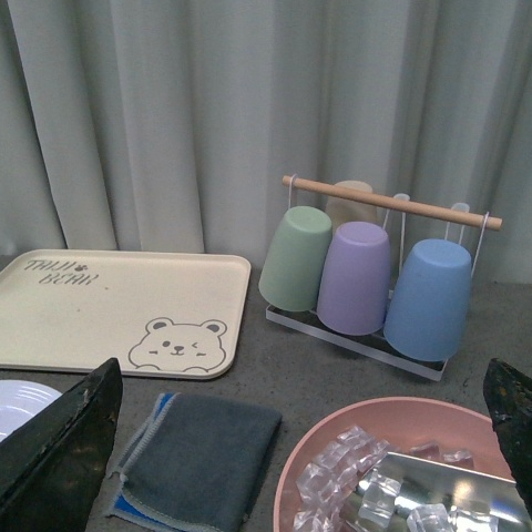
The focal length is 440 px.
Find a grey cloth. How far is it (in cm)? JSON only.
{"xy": [192, 468], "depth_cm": 37.9}
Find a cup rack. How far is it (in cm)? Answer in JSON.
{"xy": [374, 346], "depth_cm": 51.7}
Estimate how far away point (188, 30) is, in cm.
56.3
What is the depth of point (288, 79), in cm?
56.6
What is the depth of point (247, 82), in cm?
57.6
